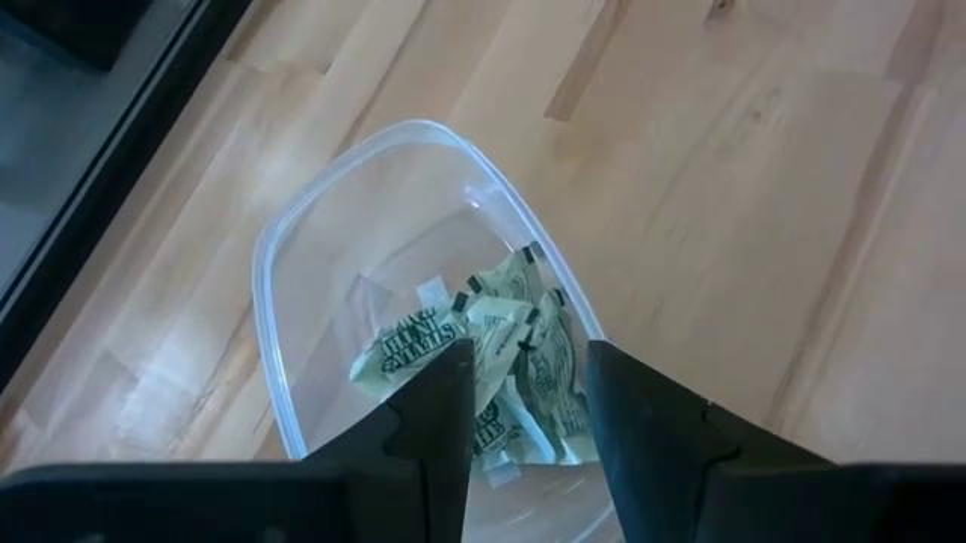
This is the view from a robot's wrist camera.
if the hand moves 84 millimetres straight ahead, does it still fall short of the green-and-white Stevia packet seen at <515, 284>
Return a boolean.
false
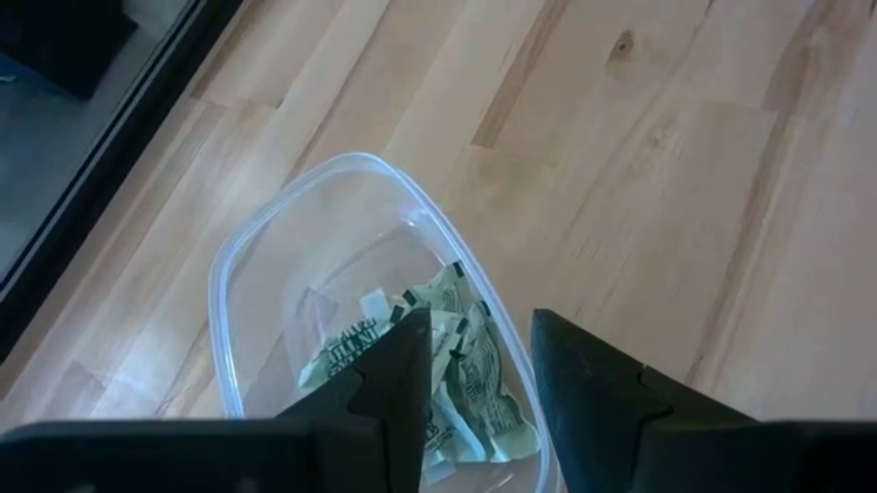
if the hand moves 67 millimetres straight ahead, does it still fall short of the wider bin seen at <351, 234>
Return a boolean.
true
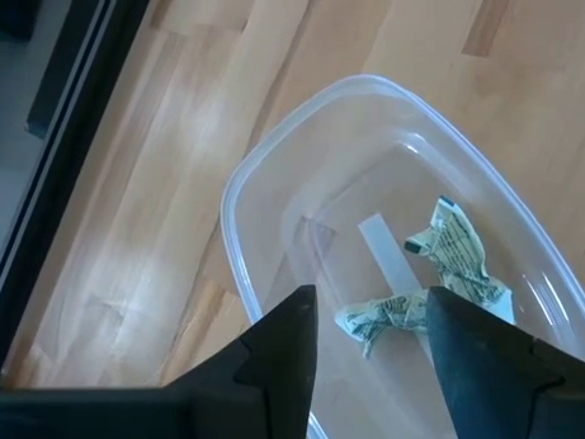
if the hand moves 200 millimetres straight ahead, does it still fall short of the wider bin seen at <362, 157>
Return a boolean.
false
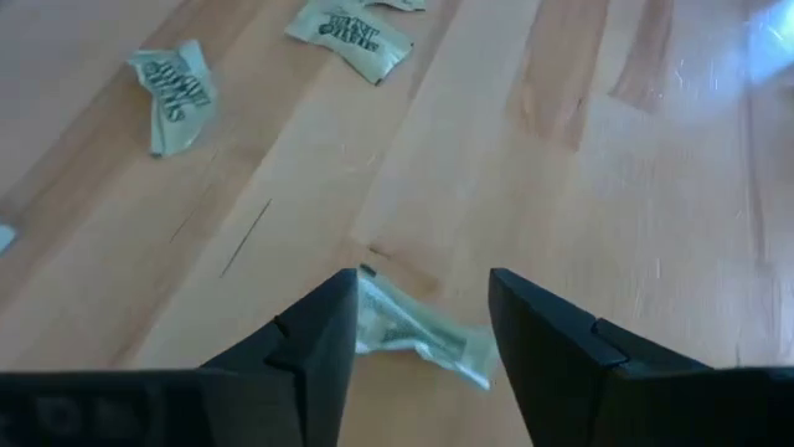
if the hand moves 50 millimetres straight ahead, does it still fall short of the green-and-white paper sweetener packet seen at <171, 70>
Return a boolean.
true
